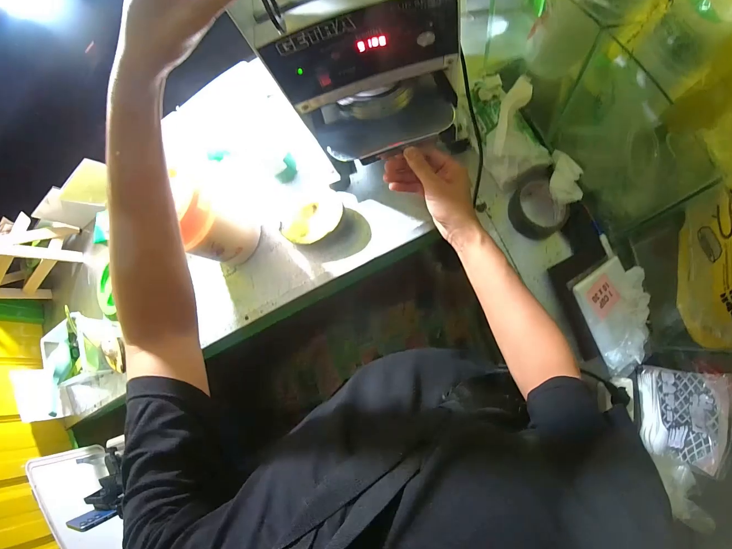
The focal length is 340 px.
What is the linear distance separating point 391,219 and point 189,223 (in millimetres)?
327

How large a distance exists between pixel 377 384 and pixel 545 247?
1.160 feet

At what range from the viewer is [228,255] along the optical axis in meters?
0.555

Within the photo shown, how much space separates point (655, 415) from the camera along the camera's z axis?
390 mm

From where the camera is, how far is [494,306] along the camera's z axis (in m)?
0.415

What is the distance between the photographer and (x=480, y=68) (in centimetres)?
58.6

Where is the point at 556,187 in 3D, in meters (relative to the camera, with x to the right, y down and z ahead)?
(0.291, -0.138, 0.459)

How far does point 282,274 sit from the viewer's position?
0.596 m

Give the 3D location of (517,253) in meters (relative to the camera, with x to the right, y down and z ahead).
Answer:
(0.246, -0.035, 0.518)

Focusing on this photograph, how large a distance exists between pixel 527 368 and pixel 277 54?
0.450 meters

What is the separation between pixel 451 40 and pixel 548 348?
0.373 meters

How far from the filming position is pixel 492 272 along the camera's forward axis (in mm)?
408

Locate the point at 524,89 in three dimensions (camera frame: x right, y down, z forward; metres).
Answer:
(0.206, -0.253, 0.375)

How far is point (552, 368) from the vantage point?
13.93 inches

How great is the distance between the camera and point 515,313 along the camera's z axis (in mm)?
392

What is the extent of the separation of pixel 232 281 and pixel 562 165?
24.31 inches

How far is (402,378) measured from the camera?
0.387 metres

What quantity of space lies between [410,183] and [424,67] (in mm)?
163
